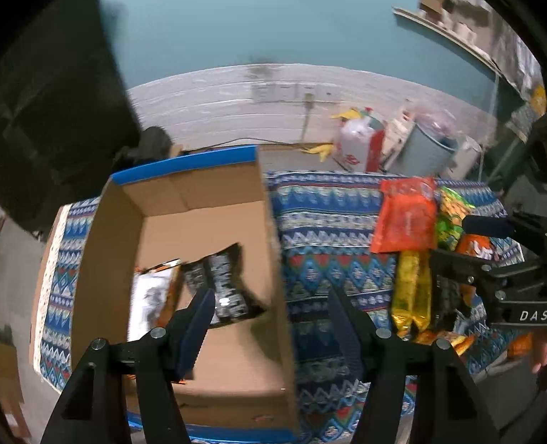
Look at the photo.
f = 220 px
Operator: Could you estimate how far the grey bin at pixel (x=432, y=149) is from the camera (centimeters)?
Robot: 69.2 cm
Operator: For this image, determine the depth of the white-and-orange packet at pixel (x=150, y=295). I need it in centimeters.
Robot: 22.4 cm
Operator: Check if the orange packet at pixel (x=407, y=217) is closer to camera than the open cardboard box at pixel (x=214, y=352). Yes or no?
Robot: No
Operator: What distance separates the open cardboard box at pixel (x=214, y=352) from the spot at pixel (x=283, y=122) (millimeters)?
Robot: 870 mm
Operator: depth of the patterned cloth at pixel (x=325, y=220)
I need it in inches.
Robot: 12.7 in
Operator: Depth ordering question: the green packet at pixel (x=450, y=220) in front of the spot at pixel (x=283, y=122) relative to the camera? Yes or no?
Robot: Yes
